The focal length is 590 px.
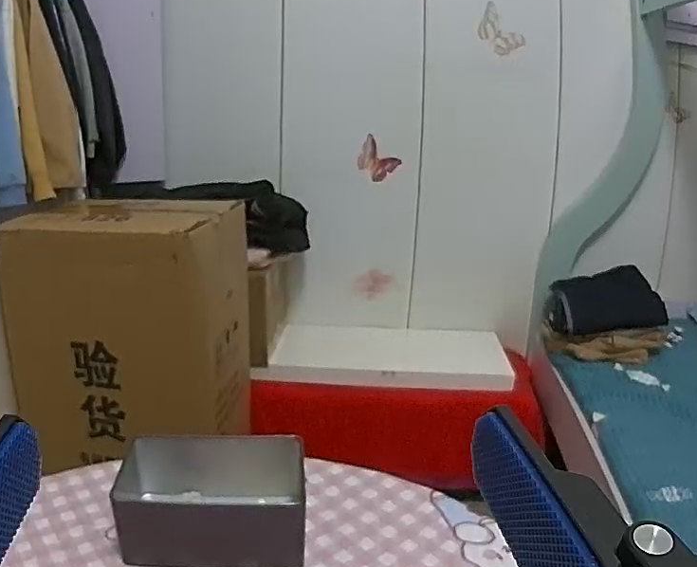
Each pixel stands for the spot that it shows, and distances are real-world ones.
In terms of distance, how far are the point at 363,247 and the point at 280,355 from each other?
0.403 metres

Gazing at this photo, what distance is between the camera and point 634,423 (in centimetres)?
115.8

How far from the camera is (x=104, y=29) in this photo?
1480mm

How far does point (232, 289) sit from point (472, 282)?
0.805 meters

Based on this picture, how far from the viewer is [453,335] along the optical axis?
1.743m

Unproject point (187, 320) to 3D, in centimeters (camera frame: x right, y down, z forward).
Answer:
(-28.6, 6.8, 102.0)

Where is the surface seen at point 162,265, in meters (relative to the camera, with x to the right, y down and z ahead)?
(-0.322, -0.032, 0.985)

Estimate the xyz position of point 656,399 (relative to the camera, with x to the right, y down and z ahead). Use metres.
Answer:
(0.744, 0.273, 1.244)

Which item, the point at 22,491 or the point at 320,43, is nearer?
the point at 22,491

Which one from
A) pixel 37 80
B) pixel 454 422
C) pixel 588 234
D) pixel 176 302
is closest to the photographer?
pixel 176 302

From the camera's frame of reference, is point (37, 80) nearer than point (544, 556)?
No

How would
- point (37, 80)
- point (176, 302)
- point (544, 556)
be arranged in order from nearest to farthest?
point (544, 556) → point (176, 302) → point (37, 80)

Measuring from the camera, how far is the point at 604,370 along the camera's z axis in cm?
140.3

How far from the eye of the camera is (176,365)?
1053mm

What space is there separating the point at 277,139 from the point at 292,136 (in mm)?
45

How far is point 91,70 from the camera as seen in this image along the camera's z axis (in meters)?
1.393

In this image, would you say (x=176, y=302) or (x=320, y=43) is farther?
(x=320, y=43)

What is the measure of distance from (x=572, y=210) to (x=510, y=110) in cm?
33.7

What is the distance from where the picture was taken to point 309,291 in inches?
69.82

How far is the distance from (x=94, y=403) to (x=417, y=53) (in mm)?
1230

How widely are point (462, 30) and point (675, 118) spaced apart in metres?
0.707

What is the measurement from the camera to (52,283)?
102.0 cm

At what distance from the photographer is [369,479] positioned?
0.535 m
